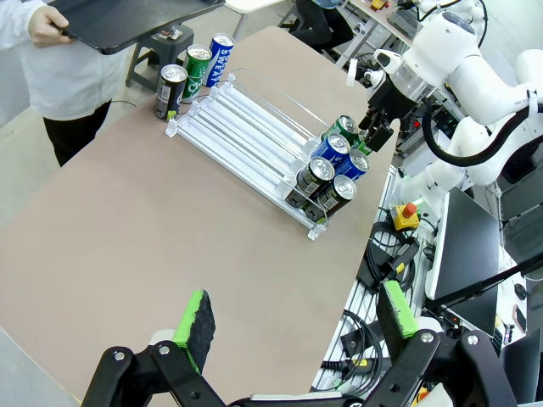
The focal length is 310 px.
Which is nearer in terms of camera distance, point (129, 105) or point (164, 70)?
point (164, 70)

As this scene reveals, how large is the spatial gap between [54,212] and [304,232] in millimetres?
477

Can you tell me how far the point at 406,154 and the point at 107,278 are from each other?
8.531 ft

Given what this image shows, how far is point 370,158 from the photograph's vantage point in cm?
84.3

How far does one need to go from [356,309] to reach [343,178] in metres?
0.400

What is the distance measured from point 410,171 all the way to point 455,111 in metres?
0.633

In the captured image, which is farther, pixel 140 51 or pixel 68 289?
pixel 140 51

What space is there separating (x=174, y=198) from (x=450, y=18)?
57.8 cm

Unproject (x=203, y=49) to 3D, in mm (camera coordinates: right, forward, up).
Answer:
(-140, 566, 324)

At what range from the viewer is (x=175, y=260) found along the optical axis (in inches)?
19.25

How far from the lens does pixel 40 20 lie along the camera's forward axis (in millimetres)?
384

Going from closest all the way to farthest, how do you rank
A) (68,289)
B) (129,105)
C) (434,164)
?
(68,289), (434,164), (129,105)

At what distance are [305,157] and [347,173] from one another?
0.156 m

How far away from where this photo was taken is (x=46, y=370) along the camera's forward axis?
318 mm

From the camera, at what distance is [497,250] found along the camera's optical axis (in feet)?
3.432

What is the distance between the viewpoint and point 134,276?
44.8 cm

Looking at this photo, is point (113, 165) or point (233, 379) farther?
point (113, 165)

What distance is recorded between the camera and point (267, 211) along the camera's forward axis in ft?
2.003

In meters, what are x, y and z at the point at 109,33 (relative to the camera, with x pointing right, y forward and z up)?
(-0.305, 0.457, 0.327)

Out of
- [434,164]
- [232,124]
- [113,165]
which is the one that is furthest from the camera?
[434,164]

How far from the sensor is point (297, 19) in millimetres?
2532

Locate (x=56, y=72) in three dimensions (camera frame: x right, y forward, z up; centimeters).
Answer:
(-48.6, 52.6, 30.5)

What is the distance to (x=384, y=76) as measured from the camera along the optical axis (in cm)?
50.1
